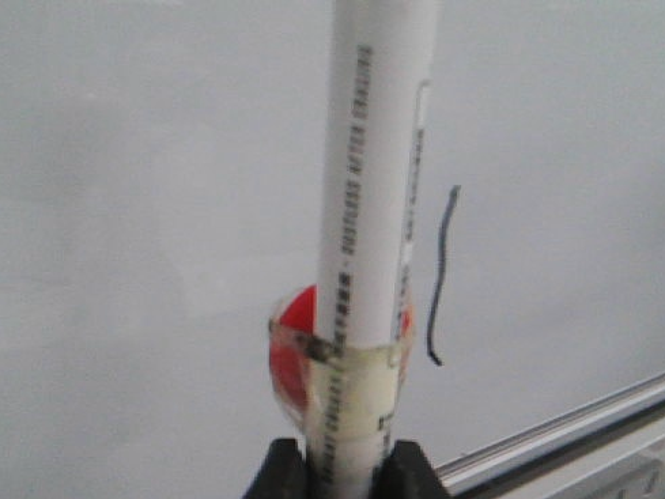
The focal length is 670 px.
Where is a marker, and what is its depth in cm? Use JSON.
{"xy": [381, 37], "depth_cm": 8.1}
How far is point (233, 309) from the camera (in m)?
0.208
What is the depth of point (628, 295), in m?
0.347
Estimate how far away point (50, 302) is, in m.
0.175
